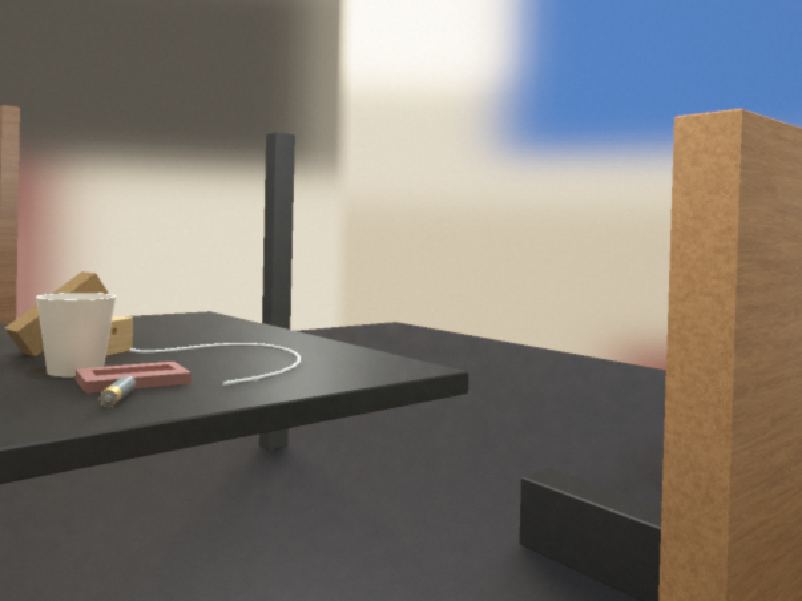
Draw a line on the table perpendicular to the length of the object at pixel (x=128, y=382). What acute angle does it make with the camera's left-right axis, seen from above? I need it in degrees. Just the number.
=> 7
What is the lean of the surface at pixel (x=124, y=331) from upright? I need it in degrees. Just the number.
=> 0
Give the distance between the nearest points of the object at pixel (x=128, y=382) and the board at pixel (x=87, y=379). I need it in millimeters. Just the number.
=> 9
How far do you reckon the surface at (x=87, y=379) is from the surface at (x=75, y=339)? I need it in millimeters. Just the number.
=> 83
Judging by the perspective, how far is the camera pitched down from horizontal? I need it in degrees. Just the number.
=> 6
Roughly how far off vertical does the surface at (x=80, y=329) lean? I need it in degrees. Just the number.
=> 9
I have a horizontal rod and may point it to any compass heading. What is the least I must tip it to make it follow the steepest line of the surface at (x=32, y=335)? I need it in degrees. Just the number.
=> 90
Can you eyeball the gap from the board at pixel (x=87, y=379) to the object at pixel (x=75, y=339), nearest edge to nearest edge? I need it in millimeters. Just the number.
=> 17
